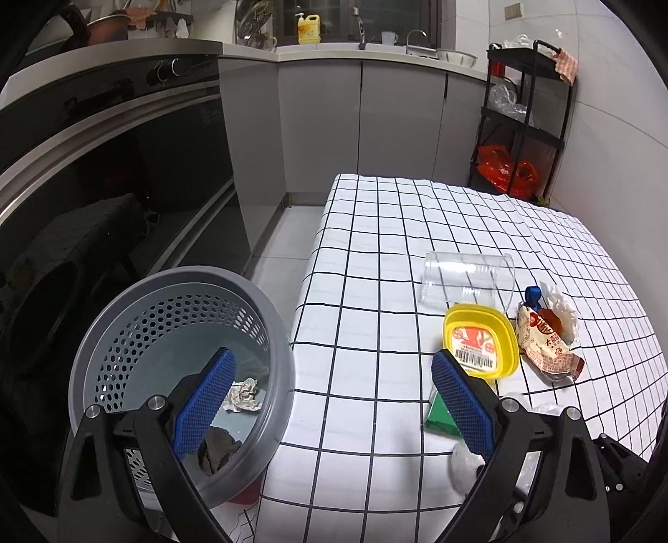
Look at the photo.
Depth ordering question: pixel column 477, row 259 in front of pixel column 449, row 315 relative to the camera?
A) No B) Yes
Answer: A
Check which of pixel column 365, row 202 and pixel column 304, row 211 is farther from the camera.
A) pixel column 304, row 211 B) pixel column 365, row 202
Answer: A
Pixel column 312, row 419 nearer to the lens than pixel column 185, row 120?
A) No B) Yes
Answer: B
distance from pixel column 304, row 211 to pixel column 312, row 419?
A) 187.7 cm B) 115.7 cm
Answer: B
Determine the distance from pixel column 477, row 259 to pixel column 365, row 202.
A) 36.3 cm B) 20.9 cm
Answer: B
